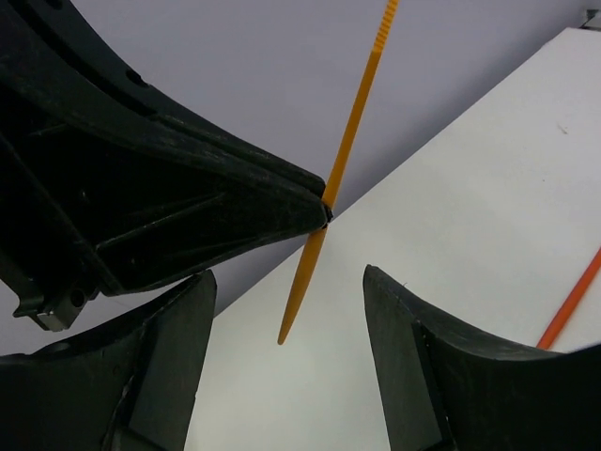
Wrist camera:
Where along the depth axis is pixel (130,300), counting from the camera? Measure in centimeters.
53.3
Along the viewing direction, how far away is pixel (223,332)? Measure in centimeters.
52.5
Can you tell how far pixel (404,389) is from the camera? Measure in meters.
0.092
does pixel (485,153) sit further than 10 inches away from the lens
Yes
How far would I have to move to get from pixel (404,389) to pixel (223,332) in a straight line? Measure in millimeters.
467
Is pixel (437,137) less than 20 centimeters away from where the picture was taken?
No
